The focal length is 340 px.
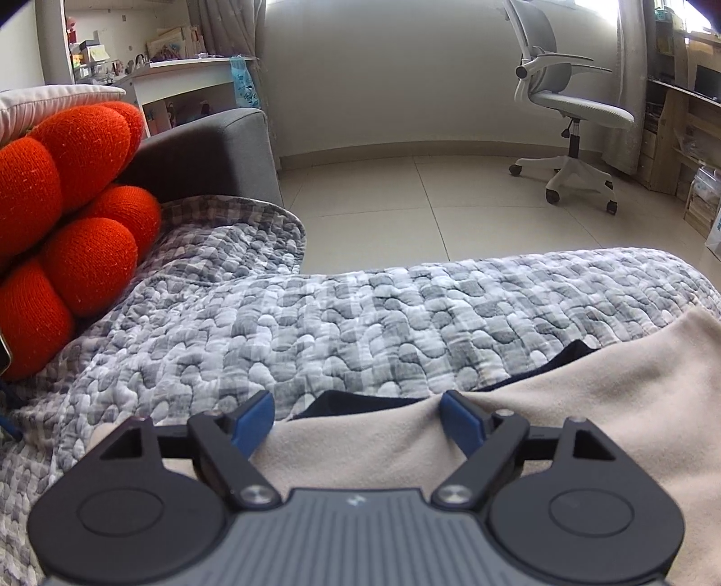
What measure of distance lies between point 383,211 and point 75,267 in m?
1.167

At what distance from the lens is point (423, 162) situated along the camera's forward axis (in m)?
1.680

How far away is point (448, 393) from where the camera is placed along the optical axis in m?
0.137

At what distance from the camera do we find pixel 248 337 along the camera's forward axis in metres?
0.219

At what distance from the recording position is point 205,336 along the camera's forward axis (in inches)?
8.66

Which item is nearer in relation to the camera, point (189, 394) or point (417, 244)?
point (189, 394)

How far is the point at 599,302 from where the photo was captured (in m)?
0.204

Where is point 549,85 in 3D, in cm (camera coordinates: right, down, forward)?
(90.3, -107.9, 109.1)

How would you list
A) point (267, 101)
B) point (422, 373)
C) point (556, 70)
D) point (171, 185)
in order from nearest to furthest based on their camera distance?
point (422, 373) < point (171, 185) < point (556, 70) < point (267, 101)

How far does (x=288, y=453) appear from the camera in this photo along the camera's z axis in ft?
0.441

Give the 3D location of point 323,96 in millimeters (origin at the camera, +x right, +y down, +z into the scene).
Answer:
(-177, -1220, 1571)

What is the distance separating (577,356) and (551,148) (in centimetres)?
213.4

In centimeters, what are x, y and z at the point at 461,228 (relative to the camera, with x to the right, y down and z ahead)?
(37.3, -31.4, 111.8)

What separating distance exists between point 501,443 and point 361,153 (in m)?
1.963

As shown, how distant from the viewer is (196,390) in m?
0.184

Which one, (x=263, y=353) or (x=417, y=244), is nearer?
(x=263, y=353)

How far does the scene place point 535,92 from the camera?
104.6cm

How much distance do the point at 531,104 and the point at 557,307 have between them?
1366mm

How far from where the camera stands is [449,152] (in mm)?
1747

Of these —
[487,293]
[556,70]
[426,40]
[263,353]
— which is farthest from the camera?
[426,40]

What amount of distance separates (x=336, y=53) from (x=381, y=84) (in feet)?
1.013

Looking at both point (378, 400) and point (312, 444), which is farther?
point (378, 400)

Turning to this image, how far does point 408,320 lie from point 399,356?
0.034 meters
